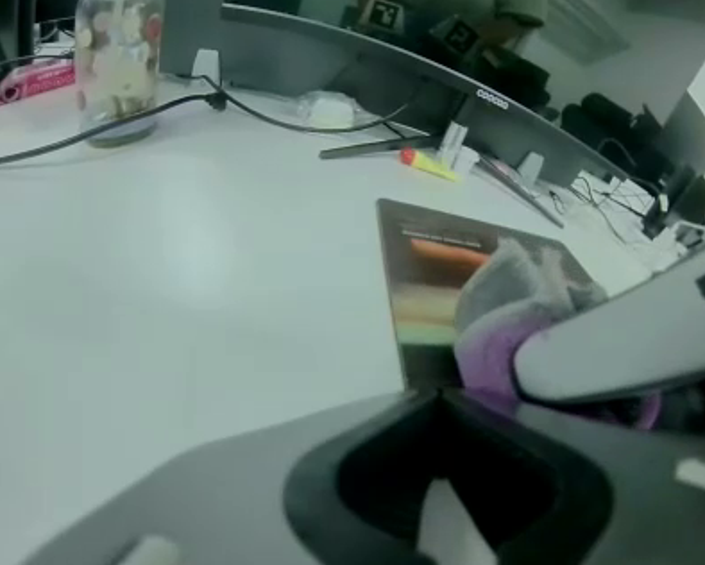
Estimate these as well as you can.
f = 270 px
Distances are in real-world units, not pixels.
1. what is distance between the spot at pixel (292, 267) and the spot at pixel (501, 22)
Approx. 31.4 cm
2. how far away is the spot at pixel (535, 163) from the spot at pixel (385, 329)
Approx. 45.8 cm
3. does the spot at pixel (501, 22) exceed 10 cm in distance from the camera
Yes
